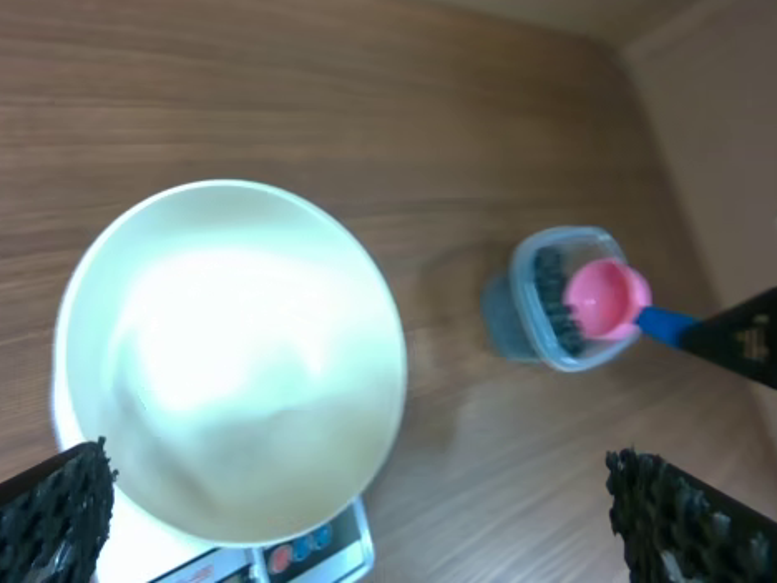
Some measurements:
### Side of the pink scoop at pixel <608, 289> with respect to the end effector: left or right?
Right.

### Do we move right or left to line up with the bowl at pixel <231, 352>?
Left.

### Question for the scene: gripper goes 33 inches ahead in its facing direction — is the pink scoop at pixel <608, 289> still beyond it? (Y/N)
N.

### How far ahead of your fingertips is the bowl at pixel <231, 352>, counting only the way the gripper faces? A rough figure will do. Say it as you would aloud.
Eight inches.

